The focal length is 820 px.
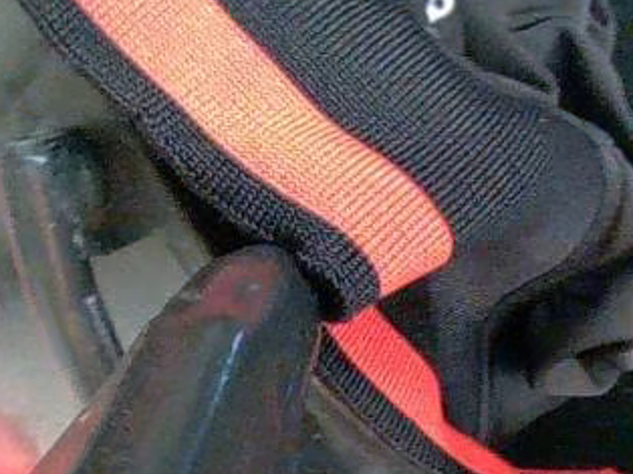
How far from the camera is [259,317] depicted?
7.9cm

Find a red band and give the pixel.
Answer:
(242, 124)

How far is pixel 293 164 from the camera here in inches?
4.10

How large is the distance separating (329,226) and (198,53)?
0.087ft

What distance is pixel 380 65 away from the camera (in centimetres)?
11.8

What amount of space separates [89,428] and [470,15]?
13.7 cm

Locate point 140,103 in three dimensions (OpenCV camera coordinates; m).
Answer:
(-0.021, -0.016, 0.103)

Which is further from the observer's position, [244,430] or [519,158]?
[519,158]

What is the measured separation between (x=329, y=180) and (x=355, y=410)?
0.129ft

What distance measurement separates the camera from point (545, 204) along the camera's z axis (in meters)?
0.128

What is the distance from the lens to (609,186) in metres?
0.144

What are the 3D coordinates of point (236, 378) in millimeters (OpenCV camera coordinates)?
(-7, 12, 69)

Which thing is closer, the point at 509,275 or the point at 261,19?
the point at 261,19

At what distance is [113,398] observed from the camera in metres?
0.067

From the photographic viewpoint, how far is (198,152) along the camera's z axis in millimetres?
102

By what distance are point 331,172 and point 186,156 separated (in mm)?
18

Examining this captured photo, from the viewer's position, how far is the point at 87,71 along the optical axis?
0.338 ft

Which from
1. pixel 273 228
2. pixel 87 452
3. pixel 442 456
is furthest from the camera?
pixel 442 456
